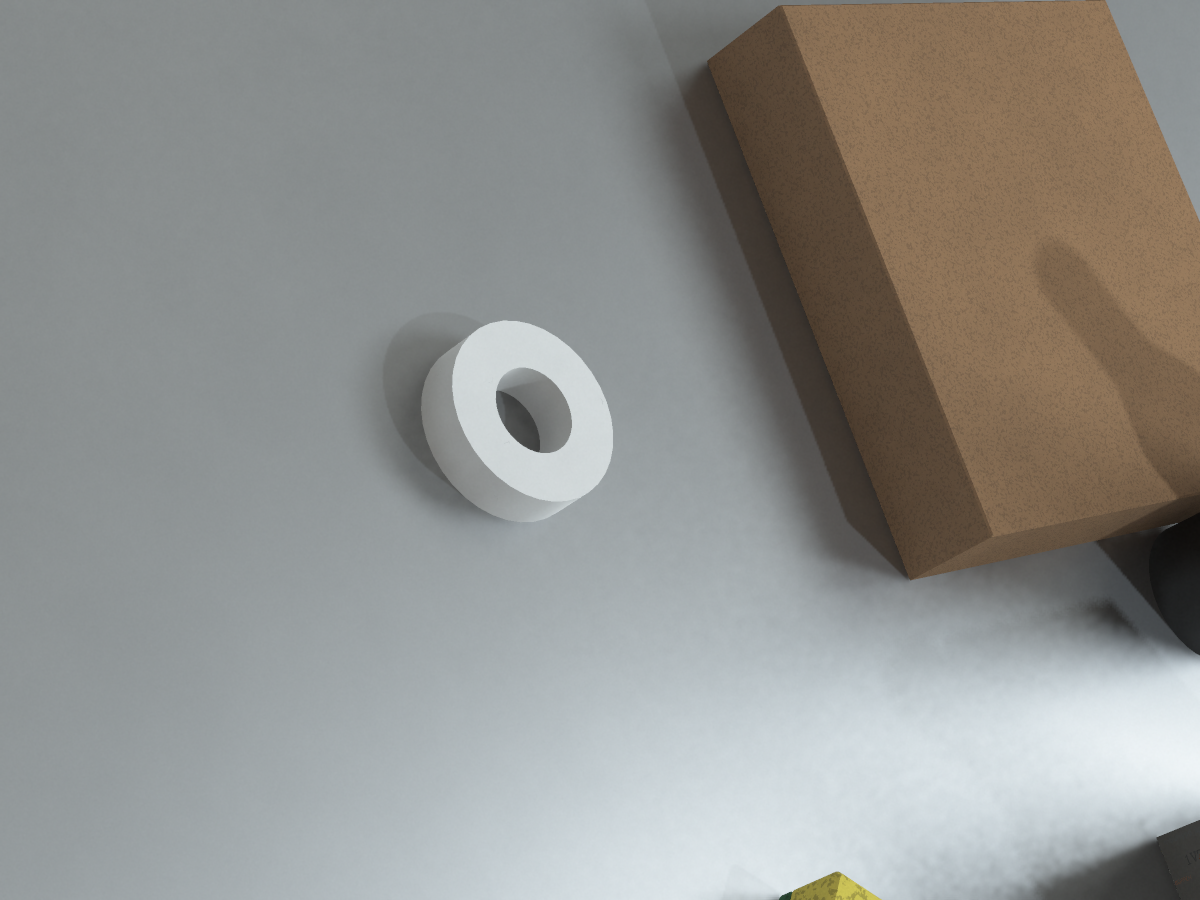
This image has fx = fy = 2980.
point (x=472, y=29) depth - 110 cm
depth reading for point (x=1096, y=297) - 119 cm
deeper of point (x=547, y=733) and point (x=887, y=76) - Point (x=887, y=76)
point (x=275, y=111) depth from viewpoint - 103 cm
estimated 3D distance, point (x=547, y=733) to point (x=887, y=76) - 32 cm
